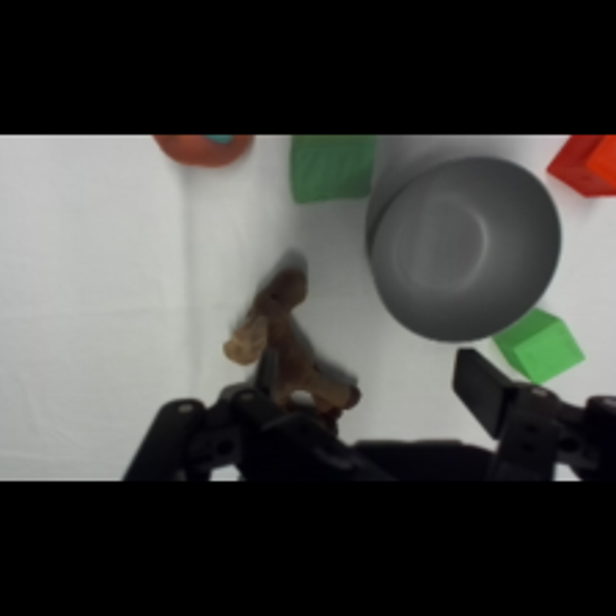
How far back from the lens is pixel (26, 158)?
A. 9.3 centimetres B. 68.6 centimetres C. 35.2 centimetres D. 18.0 centimetres
=> C. 35.2 centimetres
What's the depth to pixel (490, 226)?
A. 16.5 centimetres B. 7.5 centimetres C. 36.3 centimetres
=> C. 36.3 centimetres
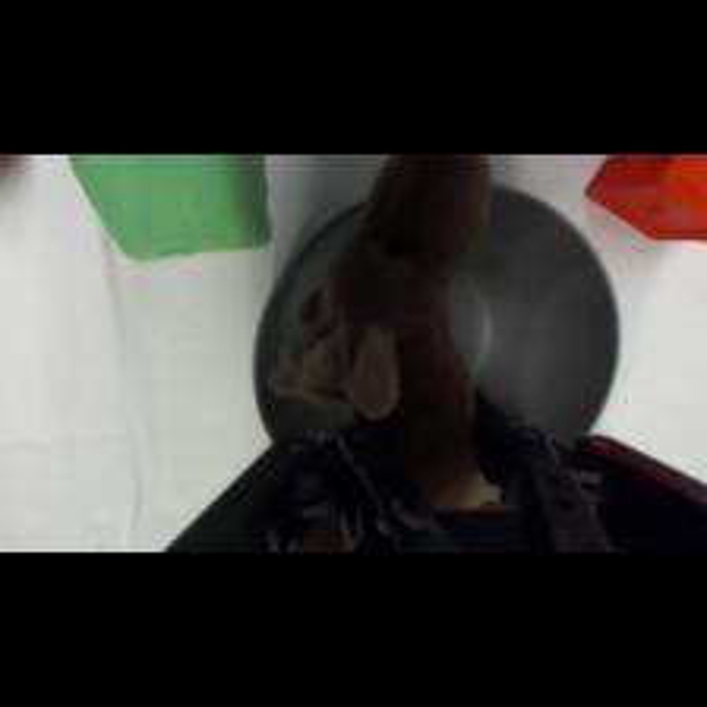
How far back from the lens is pixel (503, 279)?
A. 10.9 centimetres B. 47.0 centimetres C. 97.3 centimetres D. 22.7 centimetres
=> D. 22.7 centimetres
What's the depth to pixel (140, 247)?
A. 20.3 centimetres B. 31.7 centimetres
=> A. 20.3 centimetres
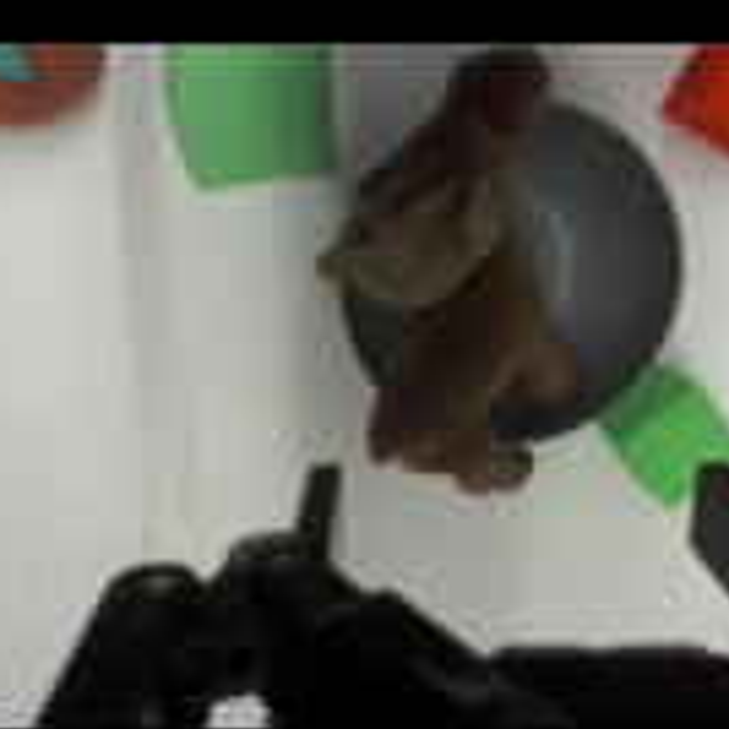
How far back from the lens is pixel (242, 187)?
A. 38.8 centimetres B. 18.0 centimetres
=> A. 38.8 centimetres
What's the depth to pixel (476, 318)?
A. 16.7 centimetres B. 9.6 centimetres C. 29.2 centimetres
=> C. 29.2 centimetres
